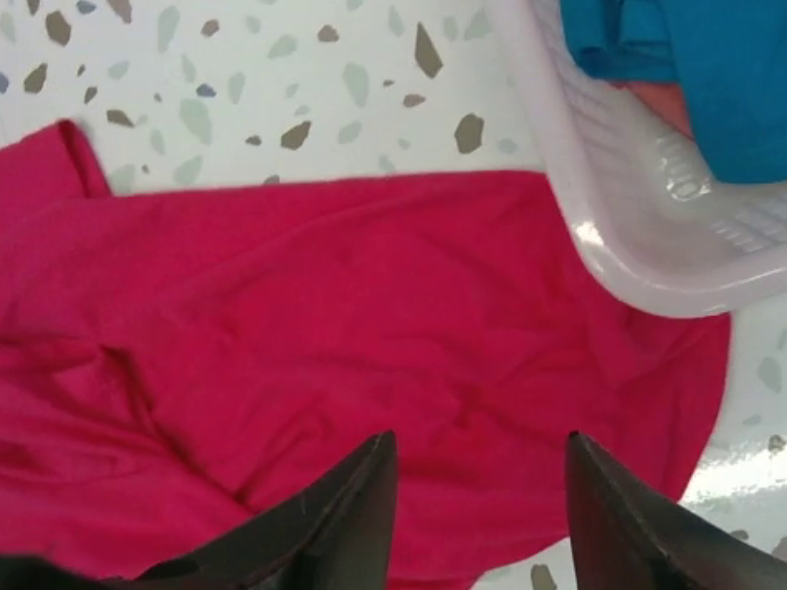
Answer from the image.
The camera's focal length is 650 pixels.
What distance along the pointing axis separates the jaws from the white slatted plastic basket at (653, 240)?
101 millimeters.
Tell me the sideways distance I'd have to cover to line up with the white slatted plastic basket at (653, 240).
Right 62 millimeters.
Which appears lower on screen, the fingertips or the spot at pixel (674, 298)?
The fingertips.
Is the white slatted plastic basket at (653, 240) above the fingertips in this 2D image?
Yes.
